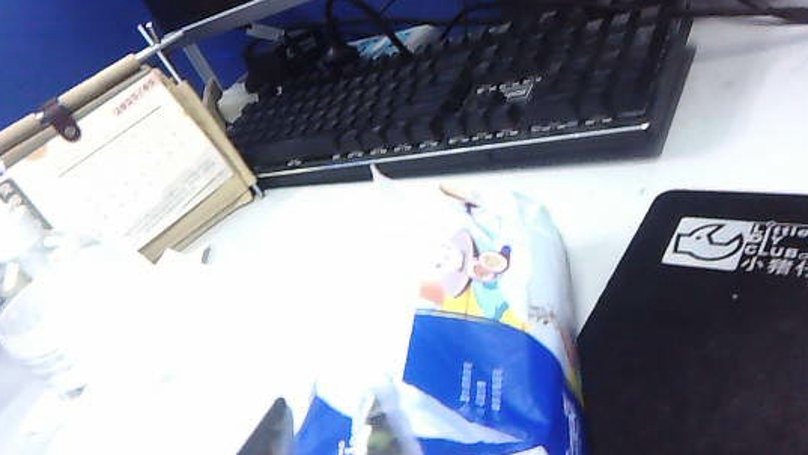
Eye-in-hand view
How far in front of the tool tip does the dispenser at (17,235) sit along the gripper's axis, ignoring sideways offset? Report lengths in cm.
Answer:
25.6
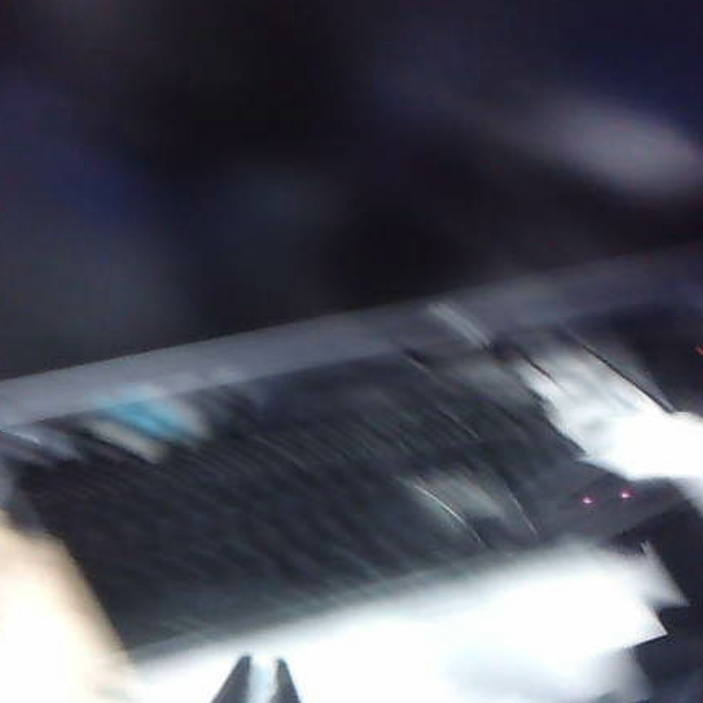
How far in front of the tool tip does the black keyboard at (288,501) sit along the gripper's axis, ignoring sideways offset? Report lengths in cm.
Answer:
29.1
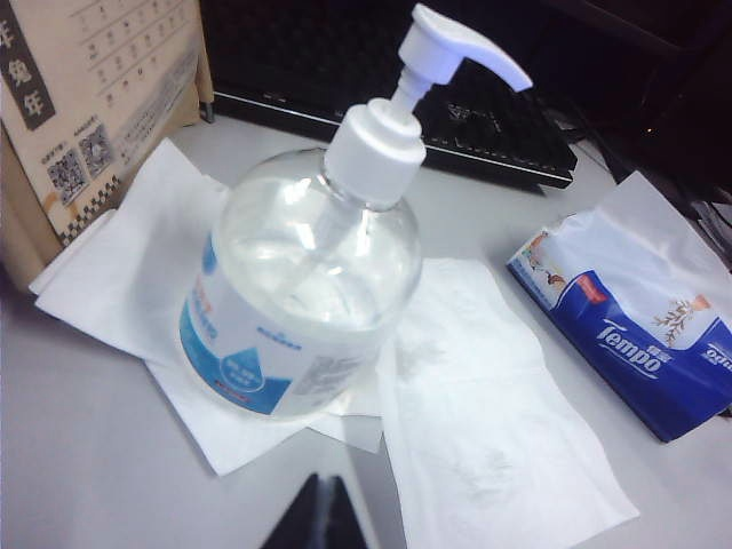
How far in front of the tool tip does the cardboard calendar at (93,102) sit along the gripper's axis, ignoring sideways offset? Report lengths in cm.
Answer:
16.0
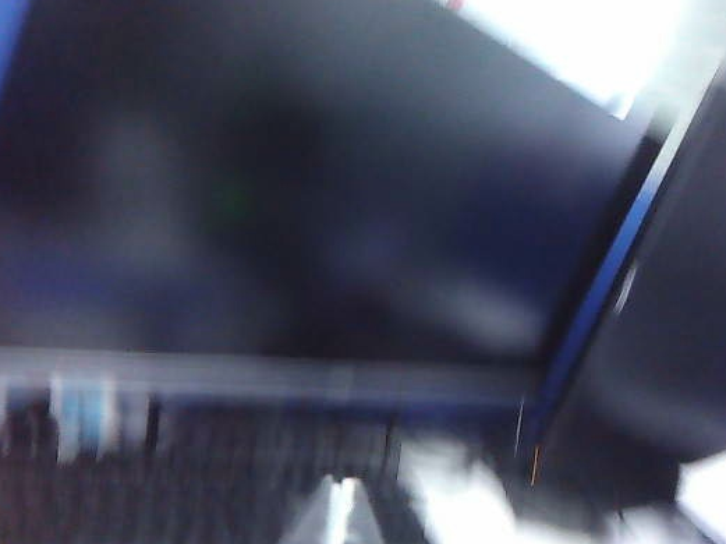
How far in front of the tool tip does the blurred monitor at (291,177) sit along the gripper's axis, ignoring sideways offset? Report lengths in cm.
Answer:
35.8
